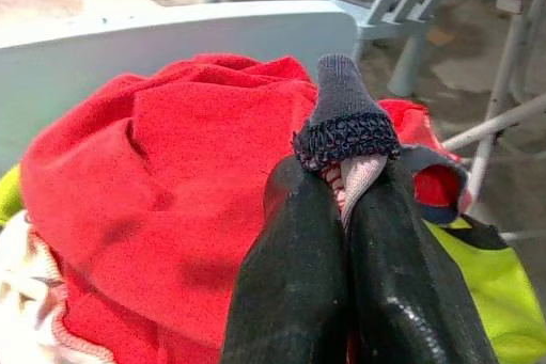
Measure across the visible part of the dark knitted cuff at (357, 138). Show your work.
True size ≈ 1.9 cm
Edges: (294, 149), (394, 132)
Size in pixels = √((394 − 294)² + (149 − 132)²) = 101 px
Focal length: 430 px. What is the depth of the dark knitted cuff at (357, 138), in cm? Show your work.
Depth = focal length × true size / size in pixels = 430 × 1.9 / 101 = 8.1 cm
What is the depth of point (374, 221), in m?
0.066
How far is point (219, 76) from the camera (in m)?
0.278
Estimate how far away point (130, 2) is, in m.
1.329
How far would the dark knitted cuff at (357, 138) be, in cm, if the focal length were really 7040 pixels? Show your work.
Depth = focal length × true size / size in pixels = 7040 × 1.9 / 101 = 132.4 cm
